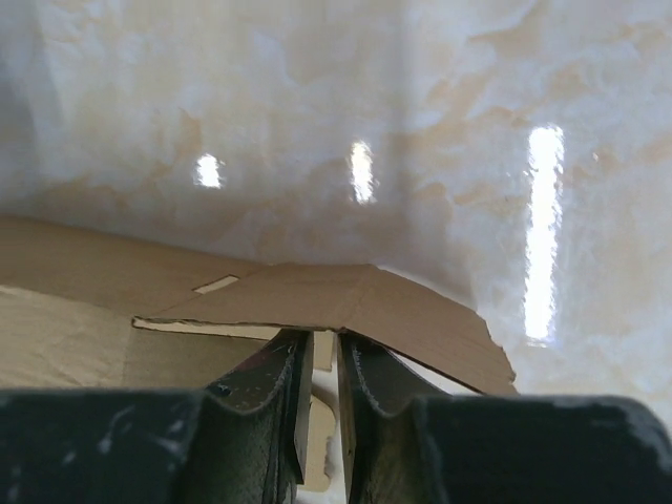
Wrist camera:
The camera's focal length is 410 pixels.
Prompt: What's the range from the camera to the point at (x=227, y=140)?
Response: 18.4 cm

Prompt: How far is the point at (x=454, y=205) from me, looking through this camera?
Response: 16.9 cm

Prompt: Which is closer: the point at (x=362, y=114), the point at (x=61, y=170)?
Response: The point at (x=362, y=114)

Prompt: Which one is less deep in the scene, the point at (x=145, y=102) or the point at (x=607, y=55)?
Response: The point at (x=607, y=55)

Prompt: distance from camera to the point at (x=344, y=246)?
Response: 18.6 cm

